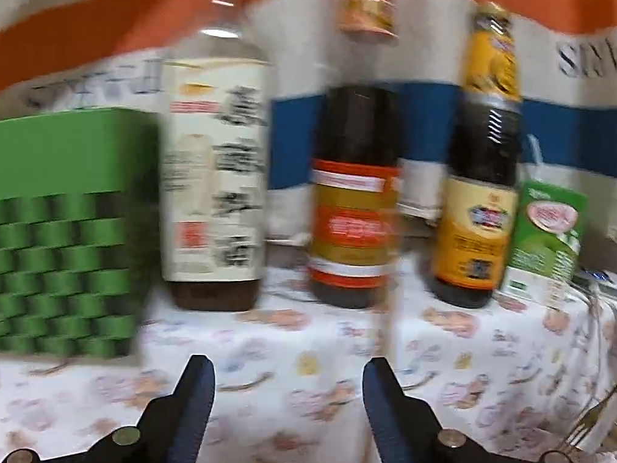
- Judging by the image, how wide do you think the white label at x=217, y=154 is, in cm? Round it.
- 6 cm
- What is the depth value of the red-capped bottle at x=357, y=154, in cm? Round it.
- 23 cm
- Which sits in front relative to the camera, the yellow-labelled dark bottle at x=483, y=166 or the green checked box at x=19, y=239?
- the green checked box
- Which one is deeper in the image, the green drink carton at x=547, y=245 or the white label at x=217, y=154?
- the green drink carton
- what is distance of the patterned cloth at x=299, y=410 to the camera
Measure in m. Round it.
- 0.25 m
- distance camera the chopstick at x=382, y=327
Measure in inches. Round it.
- 10 in
